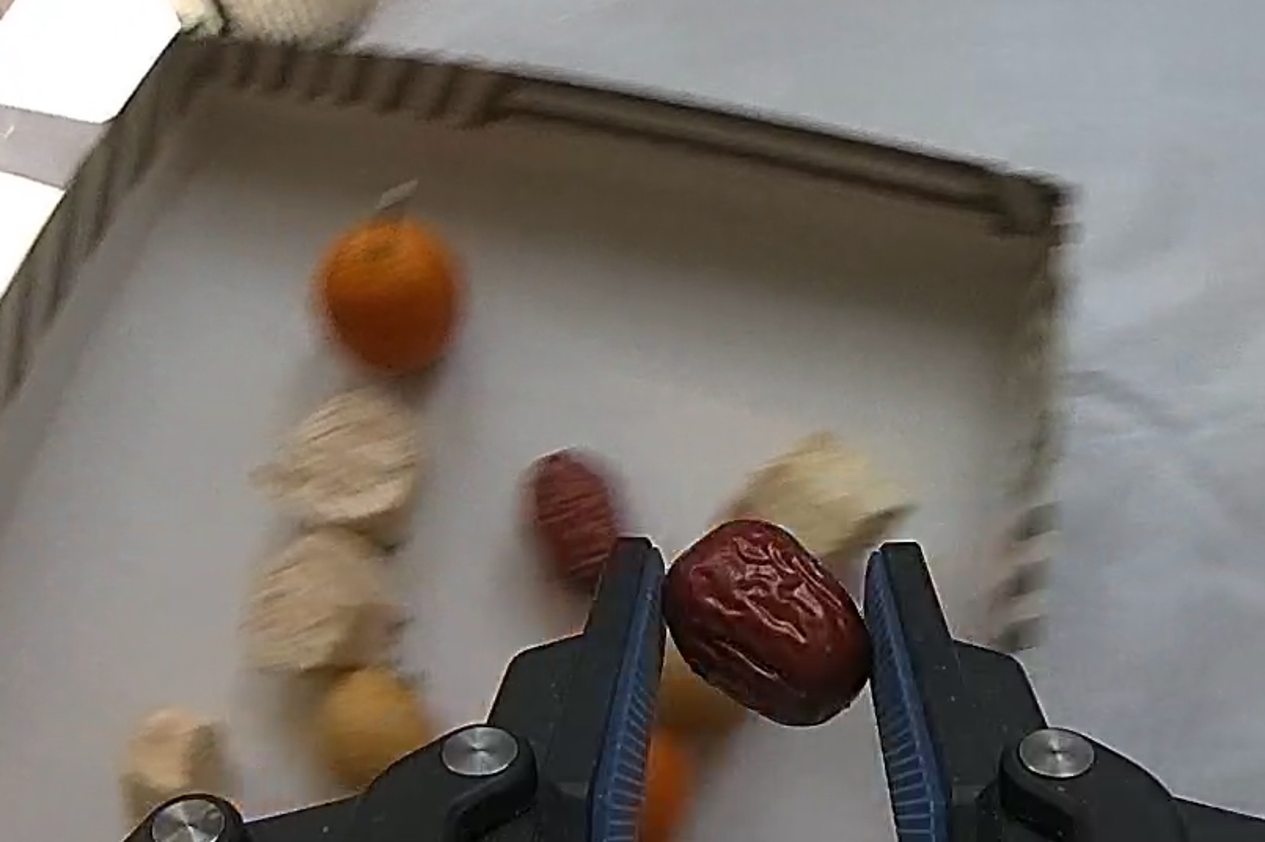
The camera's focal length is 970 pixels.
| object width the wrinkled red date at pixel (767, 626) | 2.7 cm |
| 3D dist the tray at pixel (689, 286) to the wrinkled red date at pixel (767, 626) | 11.3 cm |
